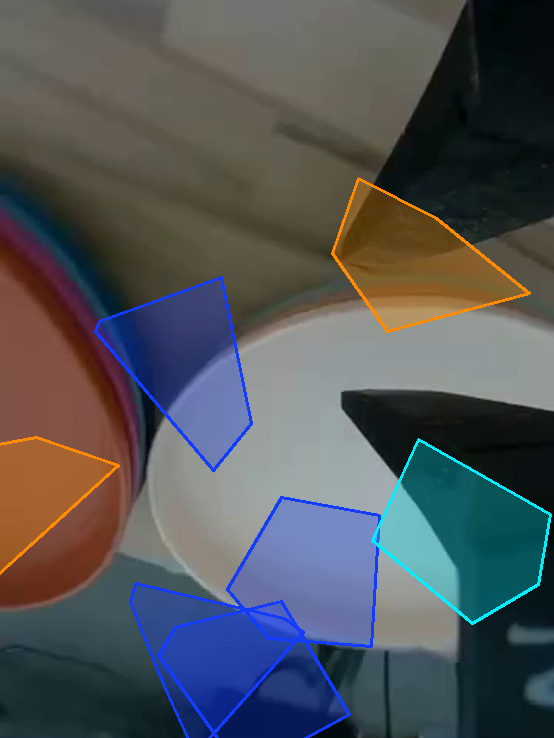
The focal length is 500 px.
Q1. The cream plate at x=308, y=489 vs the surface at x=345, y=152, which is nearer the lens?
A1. The surface at x=345, y=152, by the look of it.

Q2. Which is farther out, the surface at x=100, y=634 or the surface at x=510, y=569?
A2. The surface at x=100, y=634 lies farther out.

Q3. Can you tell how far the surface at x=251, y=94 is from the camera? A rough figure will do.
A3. 7 inches, roughly.

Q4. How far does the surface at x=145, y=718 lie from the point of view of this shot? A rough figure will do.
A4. 85 inches.

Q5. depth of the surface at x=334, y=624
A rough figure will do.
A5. The camera is 10 inches from the surface at x=334, y=624.

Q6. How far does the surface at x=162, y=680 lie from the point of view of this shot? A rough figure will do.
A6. Approximately 78 inches.

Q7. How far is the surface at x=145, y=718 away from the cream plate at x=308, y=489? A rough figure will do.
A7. roughly 98 inches

